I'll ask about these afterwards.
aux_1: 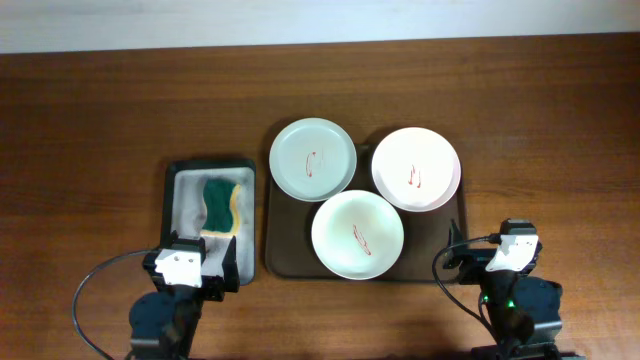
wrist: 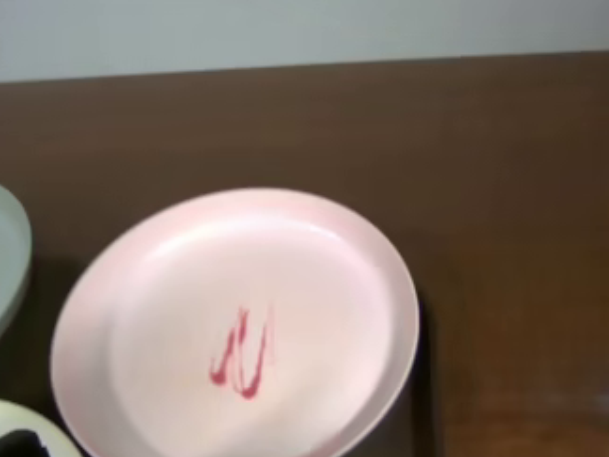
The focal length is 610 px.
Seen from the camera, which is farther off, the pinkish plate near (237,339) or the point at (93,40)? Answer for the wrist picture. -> the point at (93,40)
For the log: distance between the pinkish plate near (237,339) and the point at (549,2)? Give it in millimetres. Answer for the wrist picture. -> 457 millimetres
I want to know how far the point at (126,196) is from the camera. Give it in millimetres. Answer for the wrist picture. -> 467 millimetres
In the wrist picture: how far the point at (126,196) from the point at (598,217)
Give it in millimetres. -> 338 millimetres
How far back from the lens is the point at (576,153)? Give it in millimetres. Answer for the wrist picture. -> 460 millimetres
